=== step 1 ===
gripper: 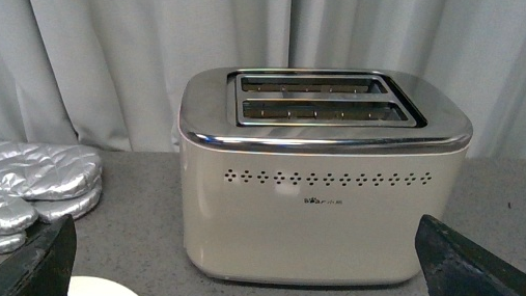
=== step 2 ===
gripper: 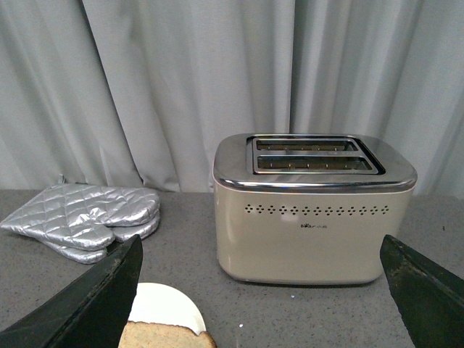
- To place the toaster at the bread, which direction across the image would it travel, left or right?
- left
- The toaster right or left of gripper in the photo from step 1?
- right
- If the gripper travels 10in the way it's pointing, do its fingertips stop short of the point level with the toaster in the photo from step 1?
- no
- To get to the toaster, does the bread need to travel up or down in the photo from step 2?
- up
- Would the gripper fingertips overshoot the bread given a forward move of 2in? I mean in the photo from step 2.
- no
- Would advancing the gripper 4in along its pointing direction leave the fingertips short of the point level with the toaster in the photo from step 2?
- yes
